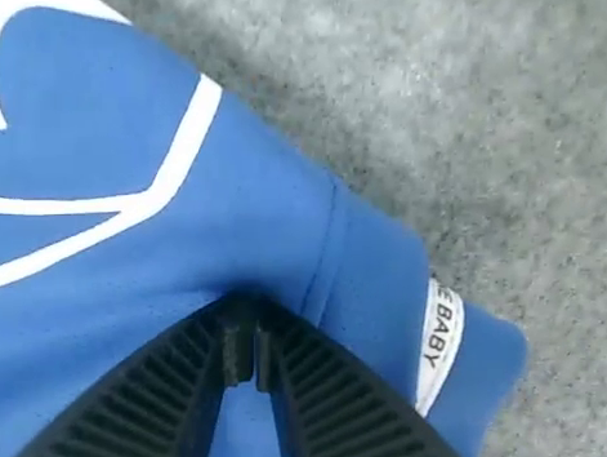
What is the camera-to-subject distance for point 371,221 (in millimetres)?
124

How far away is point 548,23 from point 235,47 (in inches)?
2.93

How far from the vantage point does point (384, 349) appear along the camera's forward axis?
0.128m

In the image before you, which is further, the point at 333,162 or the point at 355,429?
the point at 333,162

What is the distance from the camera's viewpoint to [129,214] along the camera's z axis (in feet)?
0.382

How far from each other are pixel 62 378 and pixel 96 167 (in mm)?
47

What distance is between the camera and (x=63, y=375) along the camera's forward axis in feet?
0.408

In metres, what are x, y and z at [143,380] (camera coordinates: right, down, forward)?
(-0.027, 0.026, 0.100)

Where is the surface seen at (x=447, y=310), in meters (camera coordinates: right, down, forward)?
(0.032, 0.018, 0.130)

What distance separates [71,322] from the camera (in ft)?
0.398

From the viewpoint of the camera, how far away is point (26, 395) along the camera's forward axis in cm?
12.5

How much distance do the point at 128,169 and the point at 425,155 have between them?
0.071 m

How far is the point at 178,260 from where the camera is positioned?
12.1 centimetres

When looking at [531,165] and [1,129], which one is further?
[531,165]

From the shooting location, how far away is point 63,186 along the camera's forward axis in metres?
0.114

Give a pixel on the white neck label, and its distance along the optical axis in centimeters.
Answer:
(440, 337), 13.0 centimeters

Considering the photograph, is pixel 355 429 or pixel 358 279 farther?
pixel 358 279

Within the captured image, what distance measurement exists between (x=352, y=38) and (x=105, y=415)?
0.094 metres
